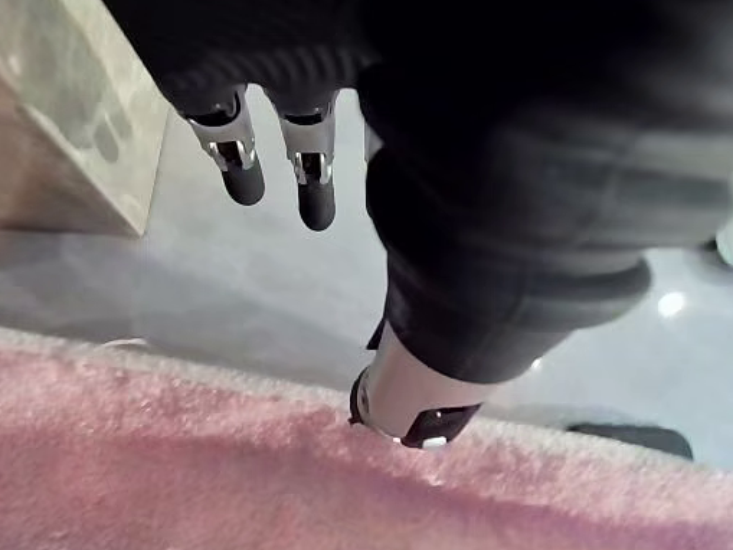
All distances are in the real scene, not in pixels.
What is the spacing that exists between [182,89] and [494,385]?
0.08 meters

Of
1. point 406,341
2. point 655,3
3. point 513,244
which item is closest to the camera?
point 655,3

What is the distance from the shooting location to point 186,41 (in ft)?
0.23

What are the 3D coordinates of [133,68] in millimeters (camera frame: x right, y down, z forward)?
(-79, -70, 150)

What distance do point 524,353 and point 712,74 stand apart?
4.7 cm

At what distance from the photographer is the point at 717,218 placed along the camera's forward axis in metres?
0.06

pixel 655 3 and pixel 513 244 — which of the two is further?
pixel 513 244

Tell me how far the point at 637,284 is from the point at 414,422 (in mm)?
54

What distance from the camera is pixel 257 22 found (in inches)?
2.52

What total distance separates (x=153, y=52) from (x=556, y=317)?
7.7 centimetres

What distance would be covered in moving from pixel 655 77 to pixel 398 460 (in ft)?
0.44

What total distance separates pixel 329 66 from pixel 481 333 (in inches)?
1.88

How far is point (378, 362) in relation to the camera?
0.310ft

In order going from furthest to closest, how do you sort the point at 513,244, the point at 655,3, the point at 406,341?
the point at 406,341 > the point at 513,244 > the point at 655,3

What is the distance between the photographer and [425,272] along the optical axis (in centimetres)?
6.4

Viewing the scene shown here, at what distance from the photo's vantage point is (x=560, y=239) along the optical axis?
5.5cm

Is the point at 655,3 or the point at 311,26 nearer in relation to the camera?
the point at 655,3

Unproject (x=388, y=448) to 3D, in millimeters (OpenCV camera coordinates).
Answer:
(7, 59, 147)

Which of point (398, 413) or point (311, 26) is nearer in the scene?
point (311, 26)

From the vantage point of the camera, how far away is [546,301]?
0.198ft

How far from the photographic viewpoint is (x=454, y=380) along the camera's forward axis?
0.08m

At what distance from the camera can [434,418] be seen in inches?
3.75

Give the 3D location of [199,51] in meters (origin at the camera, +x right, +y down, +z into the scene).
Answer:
(-0.027, -0.036, 0.071)
